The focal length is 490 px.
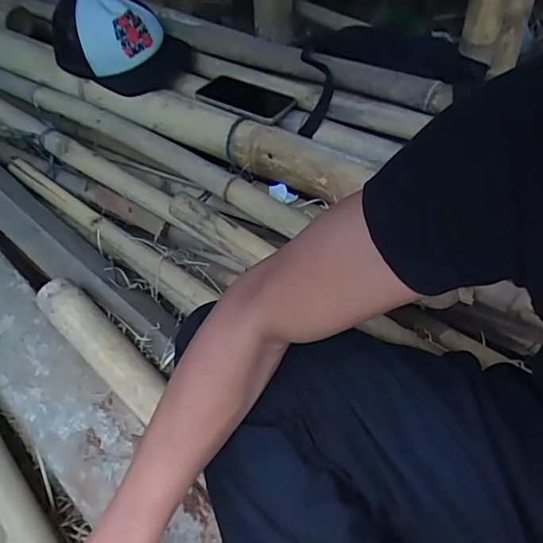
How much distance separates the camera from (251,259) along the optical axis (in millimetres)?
652

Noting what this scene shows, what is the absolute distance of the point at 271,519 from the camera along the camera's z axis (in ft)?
1.35

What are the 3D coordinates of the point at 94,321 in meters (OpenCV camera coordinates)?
(-0.214, 0.061, 0.587)

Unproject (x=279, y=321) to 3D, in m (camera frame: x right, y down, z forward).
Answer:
(0.006, 0.036, 0.347)

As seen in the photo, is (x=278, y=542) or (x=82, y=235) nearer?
(x=278, y=542)

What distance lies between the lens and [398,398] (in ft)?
1.39

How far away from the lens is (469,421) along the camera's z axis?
42.1 cm

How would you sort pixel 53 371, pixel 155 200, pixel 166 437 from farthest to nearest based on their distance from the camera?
pixel 155 200 → pixel 53 371 → pixel 166 437

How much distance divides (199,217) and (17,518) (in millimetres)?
414

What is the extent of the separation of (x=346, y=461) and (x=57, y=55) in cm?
92.4

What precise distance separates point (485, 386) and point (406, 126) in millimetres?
401

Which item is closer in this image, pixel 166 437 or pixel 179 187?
pixel 166 437

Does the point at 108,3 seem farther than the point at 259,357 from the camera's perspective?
Yes

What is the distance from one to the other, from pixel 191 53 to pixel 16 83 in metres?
0.38

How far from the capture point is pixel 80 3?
917 millimetres

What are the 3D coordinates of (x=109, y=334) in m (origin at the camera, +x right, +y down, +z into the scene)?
(-0.194, 0.076, 0.582)

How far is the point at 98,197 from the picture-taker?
0.83 m

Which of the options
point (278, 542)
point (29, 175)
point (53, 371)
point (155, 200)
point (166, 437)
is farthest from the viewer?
point (29, 175)

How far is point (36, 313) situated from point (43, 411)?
131 mm

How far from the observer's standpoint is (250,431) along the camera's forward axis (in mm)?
426

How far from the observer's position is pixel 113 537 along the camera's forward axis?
36.7 cm

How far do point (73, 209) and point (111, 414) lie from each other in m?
0.40

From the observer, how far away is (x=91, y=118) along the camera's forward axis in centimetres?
86.0
